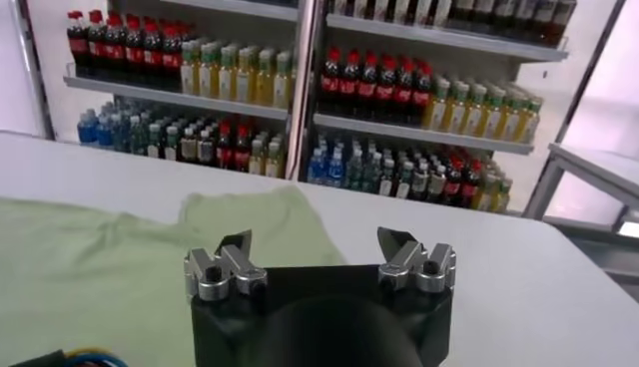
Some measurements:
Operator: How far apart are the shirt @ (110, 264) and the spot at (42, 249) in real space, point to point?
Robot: Around 6.9 cm.
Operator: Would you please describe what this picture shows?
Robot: A black gripper with metal jaws faces a white table with a light green cloth on it, with shelves of bottled drinks in the background.
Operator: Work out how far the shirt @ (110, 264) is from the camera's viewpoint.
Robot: Around 30.5 cm.
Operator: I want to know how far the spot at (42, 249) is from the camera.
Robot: Around 30.9 cm.
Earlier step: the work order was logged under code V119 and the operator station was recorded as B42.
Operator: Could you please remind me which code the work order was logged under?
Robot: V119
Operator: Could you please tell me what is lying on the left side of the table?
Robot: A light green cloth
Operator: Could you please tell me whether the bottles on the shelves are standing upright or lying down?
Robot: The bottles are standing upright.
